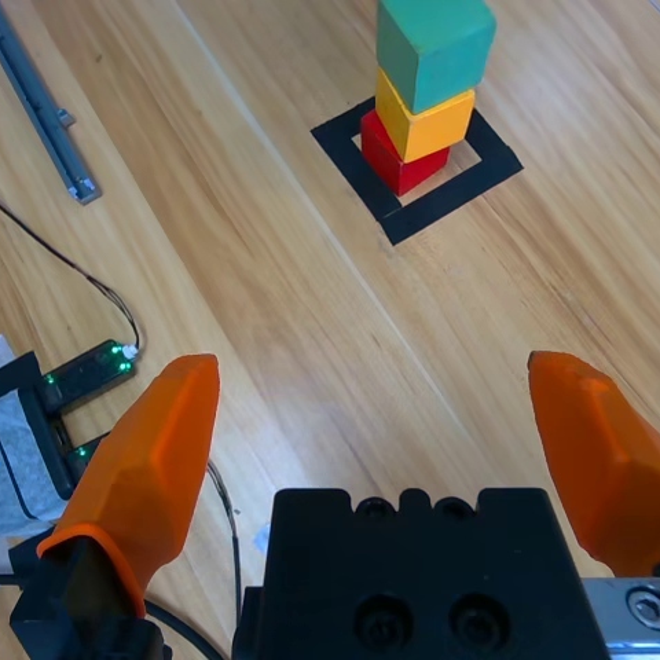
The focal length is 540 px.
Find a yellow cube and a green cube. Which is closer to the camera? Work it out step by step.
Yellow cube: pixel (433, 129), depth ~ 28.9 cm
Green cube: pixel (433, 41), depth ~ 23.7 cm
Comparison: 23.7 < 28.9
Closer: green cube
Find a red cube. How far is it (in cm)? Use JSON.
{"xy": [400, 175], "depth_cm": 32.7}
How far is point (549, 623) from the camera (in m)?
0.065
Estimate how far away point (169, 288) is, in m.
0.343
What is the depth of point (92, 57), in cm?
38.7
